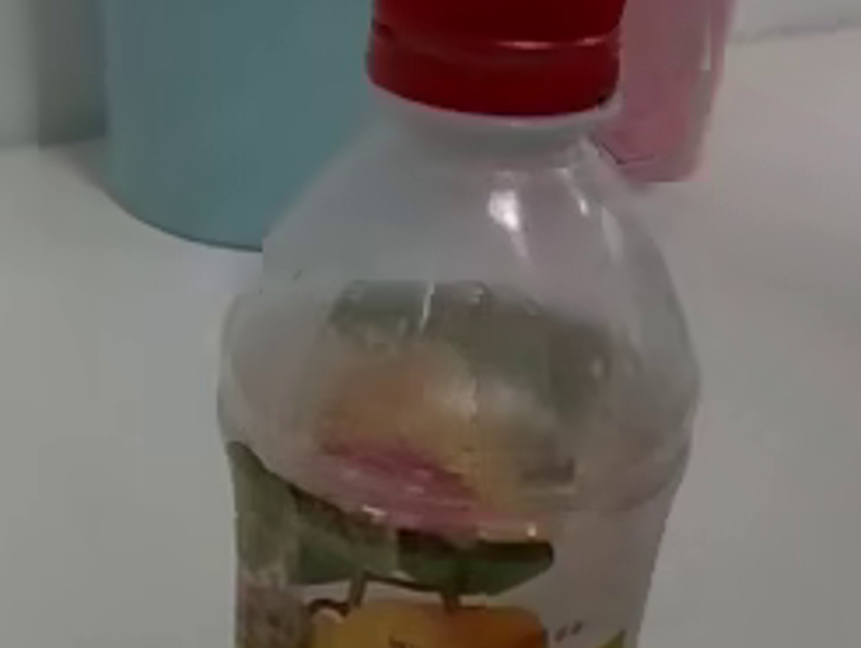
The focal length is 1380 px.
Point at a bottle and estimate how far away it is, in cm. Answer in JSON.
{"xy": [456, 429], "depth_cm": 17.1}
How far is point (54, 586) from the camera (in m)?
0.377
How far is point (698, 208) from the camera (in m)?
0.647
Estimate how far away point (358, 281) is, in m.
0.172
